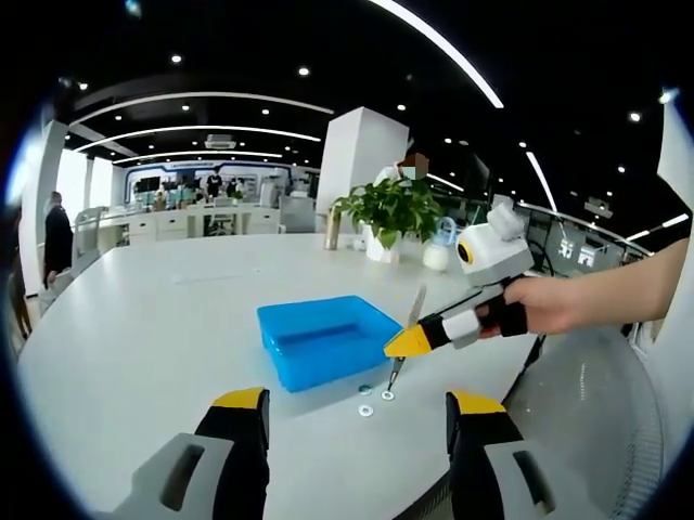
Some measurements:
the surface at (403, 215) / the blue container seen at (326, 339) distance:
21 inches
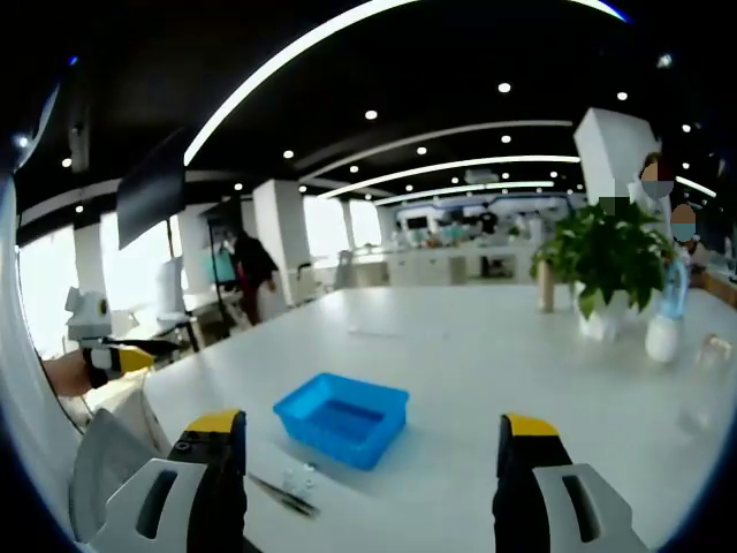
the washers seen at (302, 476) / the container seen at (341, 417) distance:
5 inches
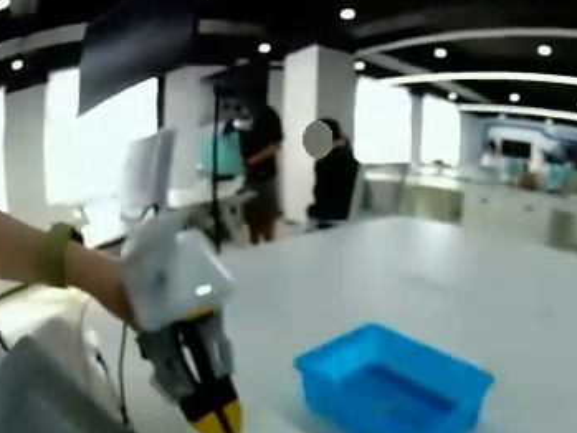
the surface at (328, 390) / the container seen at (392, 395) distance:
3 inches
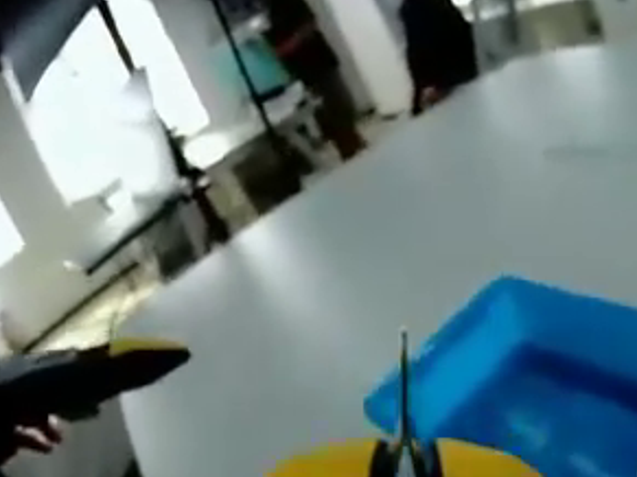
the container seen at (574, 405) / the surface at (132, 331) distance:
25 inches
